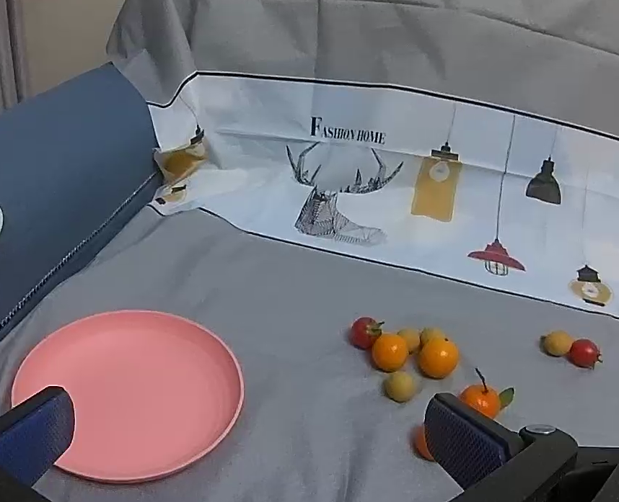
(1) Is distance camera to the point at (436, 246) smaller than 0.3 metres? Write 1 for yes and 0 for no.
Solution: 0
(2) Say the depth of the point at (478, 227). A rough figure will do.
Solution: around 0.74 metres
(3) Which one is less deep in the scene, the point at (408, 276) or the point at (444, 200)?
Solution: the point at (408, 276)
